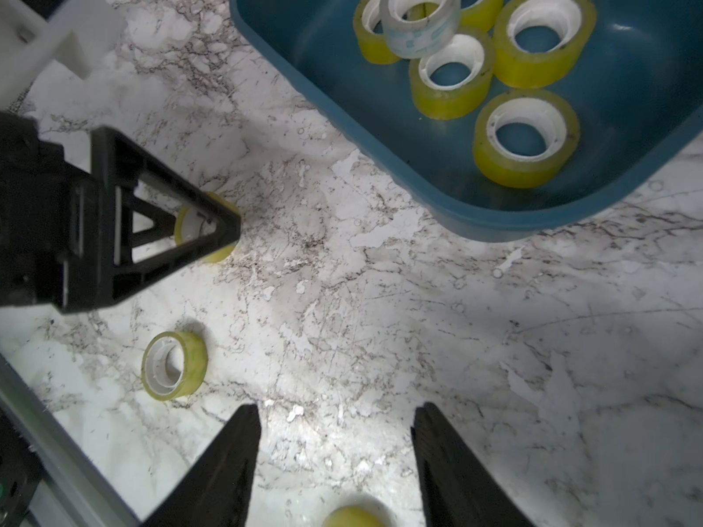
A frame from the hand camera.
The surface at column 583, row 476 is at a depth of 5.5 inches.
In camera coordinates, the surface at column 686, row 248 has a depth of 5.7 inches.
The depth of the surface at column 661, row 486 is 5.2 inches.
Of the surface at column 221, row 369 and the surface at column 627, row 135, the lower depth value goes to the surface at column 627, row 135.
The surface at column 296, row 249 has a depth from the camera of 8.2 inches.
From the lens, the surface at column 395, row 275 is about 7.2 inches away.
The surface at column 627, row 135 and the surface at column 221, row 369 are 10.7 inches apart.
